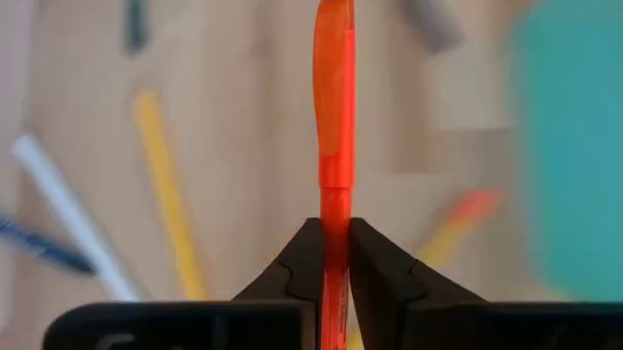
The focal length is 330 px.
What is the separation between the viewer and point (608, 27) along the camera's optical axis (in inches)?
8.28

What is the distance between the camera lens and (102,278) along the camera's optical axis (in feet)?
0.560

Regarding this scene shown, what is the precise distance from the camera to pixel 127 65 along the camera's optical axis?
188 mm

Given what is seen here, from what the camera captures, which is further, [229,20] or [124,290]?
[229,20]

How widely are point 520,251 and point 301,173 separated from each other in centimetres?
13.3

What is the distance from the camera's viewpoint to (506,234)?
19.0 cm

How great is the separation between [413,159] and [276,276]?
144 millimetres

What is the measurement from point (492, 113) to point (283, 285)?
18.6 centimetres

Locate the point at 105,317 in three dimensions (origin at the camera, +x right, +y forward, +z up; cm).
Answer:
(-2.1, 3.4, -1.5)

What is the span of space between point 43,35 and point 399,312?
9.23 inches

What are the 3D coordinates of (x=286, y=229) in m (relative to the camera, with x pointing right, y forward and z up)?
(-0.013, 0.183, -0.030)

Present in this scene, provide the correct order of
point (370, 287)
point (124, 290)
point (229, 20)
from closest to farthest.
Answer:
1. point (370, 287)
2. point (124, 290)
3. point (229, 20)

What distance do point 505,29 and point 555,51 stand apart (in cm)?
3.4

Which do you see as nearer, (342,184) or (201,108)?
(342,184)

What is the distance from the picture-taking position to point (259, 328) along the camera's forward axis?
0.035 m

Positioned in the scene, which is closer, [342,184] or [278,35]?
[342,184]

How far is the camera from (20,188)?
176 millimetres

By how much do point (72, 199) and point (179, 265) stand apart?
0.222ft

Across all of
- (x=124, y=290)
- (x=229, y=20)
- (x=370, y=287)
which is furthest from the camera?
(x=229, y=20)

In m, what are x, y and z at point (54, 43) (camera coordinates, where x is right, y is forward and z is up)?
(-0.146, 0.187, 0.075)

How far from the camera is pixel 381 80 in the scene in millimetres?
196

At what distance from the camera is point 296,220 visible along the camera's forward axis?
0.602 ft

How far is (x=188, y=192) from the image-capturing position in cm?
18.1
